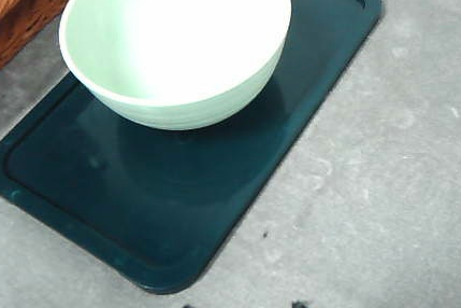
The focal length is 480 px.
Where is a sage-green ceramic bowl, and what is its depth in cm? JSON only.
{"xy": [173, 31], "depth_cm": 33.3}
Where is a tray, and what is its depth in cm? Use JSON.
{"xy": [149, 199], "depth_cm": 29.2}
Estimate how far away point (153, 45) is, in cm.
33.0
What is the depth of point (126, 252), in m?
0.272
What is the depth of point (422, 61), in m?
0.327
